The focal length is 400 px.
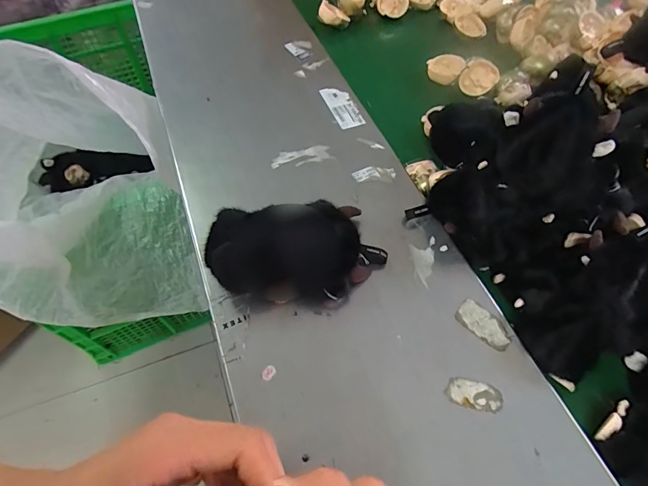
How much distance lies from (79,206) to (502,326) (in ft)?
1.987

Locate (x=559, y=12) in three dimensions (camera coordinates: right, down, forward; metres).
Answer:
(0.337, -0.330, 0.576)

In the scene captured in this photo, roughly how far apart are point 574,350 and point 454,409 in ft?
0.345

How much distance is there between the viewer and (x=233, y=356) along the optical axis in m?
0.336

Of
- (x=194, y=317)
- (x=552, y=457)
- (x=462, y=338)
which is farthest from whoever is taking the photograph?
(x=194, y=317)

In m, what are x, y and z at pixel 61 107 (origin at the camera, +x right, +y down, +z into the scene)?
(-0.327, -0.168, 0.500)

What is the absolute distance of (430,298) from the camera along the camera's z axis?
0.362 meters

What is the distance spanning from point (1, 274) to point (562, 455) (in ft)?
1.943

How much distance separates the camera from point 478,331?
34.5cm

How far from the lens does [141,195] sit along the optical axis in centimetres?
64.9

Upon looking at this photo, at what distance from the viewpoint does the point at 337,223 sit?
37.1cm

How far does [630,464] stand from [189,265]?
61.2 cm

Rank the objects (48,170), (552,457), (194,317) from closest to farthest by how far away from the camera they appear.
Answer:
1. (552,457)
2. (48,170)
3. (194,317)

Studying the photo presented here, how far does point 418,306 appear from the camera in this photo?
1.173 ft

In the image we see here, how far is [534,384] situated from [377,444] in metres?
0.134

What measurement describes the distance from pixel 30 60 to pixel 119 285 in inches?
13.23

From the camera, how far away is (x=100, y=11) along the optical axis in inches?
37.16

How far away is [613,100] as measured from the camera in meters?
0.513

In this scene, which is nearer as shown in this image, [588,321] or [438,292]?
[588,321]

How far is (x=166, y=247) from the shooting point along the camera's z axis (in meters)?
0.672

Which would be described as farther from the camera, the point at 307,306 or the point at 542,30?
the point at 542,30

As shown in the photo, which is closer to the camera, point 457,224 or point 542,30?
point 457,224

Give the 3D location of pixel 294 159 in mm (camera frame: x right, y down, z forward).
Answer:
(-33, -95, 457)
